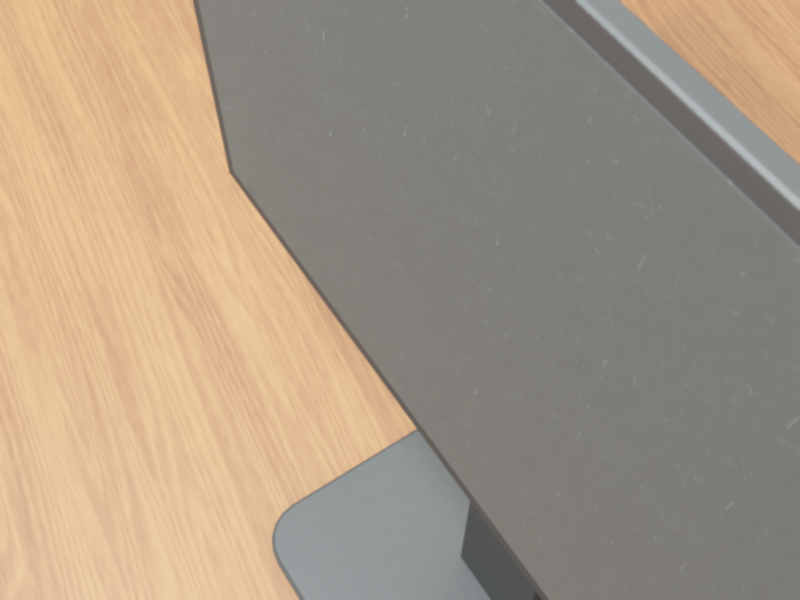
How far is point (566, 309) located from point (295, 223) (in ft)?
0.809

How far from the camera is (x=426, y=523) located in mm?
623

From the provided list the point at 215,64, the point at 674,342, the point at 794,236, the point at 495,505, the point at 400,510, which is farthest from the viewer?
the point at 400,510

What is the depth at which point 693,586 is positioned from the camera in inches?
12.74

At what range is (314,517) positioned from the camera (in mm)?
625

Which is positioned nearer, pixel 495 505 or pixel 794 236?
pixel 794 236

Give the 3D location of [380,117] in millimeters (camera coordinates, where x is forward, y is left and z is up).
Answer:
(359, 7, 62)

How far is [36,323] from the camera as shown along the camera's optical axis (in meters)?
0.705

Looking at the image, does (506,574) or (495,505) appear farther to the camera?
(506,574)

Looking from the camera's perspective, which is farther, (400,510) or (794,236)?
(400,510)

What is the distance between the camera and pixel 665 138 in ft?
0.734

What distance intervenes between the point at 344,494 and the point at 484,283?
0.313 metres

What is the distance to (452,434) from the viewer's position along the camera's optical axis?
46.9cm

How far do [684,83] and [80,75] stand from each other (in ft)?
2.284

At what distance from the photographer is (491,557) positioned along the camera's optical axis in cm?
55.3

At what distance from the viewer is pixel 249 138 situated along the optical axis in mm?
524

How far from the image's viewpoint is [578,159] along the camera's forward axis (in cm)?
25.9

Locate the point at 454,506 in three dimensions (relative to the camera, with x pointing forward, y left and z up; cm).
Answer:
(62.9, -3.3, -12.4)

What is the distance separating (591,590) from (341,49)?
226 millimetres

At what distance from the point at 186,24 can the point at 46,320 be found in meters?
0.287

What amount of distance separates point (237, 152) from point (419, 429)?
0.178 meters

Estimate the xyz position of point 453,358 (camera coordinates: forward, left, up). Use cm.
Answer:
(41.6, -2.1, -2.3)

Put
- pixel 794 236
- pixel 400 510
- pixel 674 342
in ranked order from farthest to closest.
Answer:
pixel 400 510, pixel 674 342, pixel 794 236
